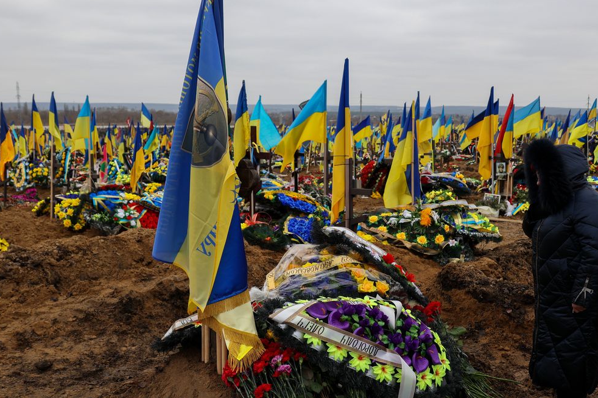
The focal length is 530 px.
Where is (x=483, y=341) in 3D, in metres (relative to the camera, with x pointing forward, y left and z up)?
(5.41, -1.90, -1.47)

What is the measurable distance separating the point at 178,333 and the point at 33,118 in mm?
13912

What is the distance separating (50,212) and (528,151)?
38.7ft

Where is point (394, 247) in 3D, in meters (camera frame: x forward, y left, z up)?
(9.01, -1.63, -0.84)

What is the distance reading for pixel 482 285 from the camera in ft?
21.4

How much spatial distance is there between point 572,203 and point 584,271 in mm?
440

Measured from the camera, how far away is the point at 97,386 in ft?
14.4

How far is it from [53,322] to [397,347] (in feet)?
12.9

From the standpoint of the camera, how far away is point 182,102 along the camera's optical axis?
11.2 feet

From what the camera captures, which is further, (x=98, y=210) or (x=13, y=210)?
(x=13, y=210)

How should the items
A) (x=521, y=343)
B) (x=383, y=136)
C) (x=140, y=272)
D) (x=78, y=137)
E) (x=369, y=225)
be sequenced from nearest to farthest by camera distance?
(x=521, y=343)
(x=140, y=272)
(x=369, y=225)
(x=78, y=137)
(x=383, y=136)

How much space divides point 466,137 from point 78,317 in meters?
14.1

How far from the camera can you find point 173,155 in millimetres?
3432

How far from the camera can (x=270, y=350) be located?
141 inches

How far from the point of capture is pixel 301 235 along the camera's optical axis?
374 inches

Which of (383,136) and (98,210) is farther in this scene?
(383,136)

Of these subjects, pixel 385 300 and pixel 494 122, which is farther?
pixel 494 122

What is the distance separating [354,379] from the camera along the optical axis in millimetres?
3423

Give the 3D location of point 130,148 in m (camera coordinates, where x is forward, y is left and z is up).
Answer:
(30.25, 9.44, 2.83)

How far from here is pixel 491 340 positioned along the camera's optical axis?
541 centimetres

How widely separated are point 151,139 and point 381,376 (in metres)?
14.5

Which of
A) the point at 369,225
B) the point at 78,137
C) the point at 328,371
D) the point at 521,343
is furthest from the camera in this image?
the point at 78,137

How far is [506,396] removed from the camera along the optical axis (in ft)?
13.5
